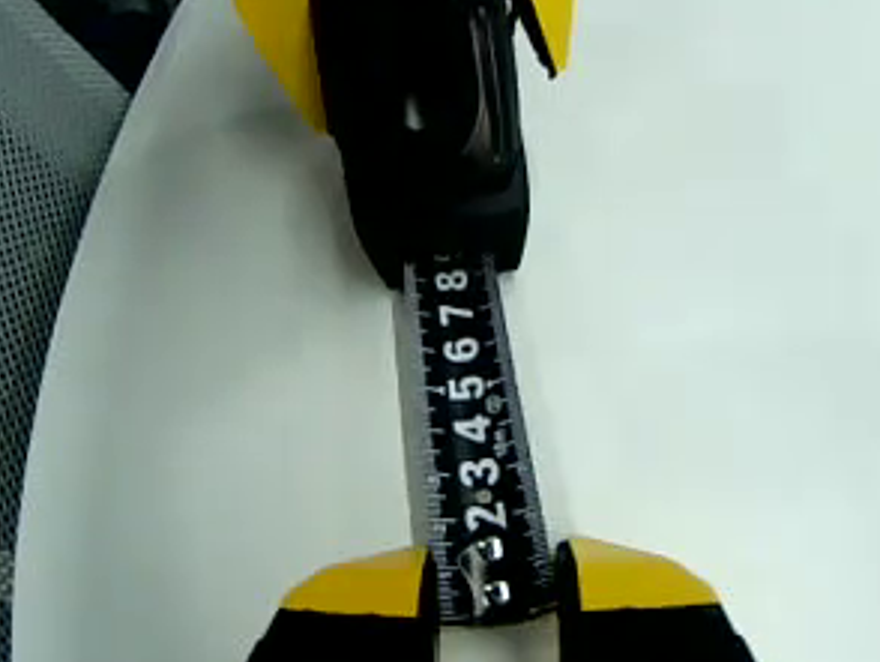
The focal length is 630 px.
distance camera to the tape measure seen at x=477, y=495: 12 cm.
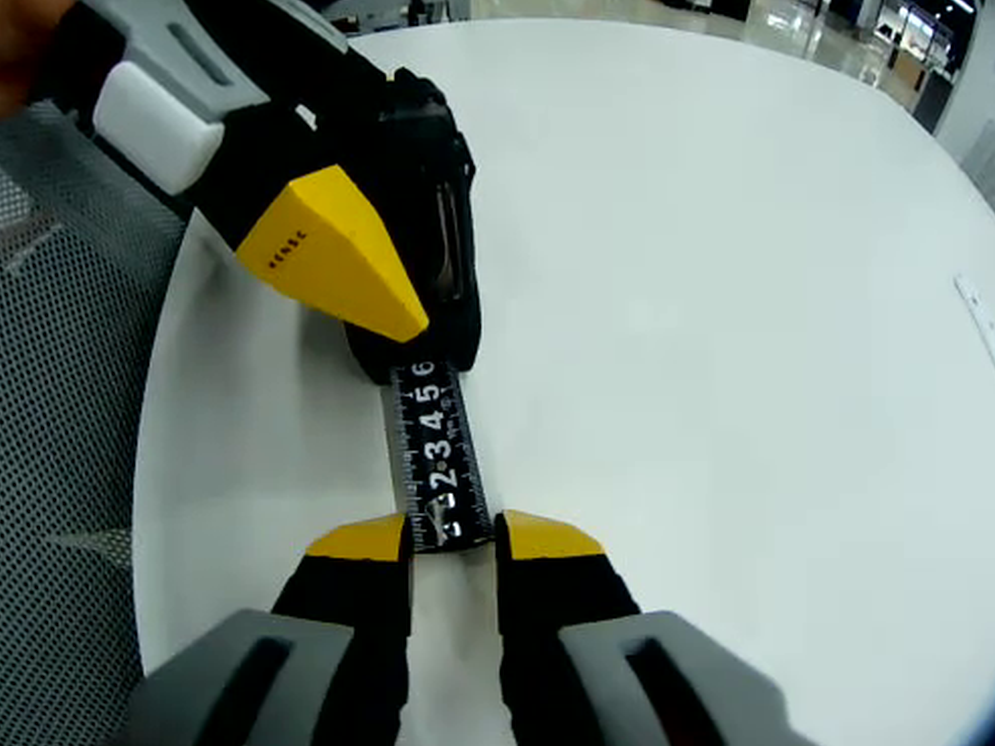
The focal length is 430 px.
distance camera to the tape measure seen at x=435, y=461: 12 cm.
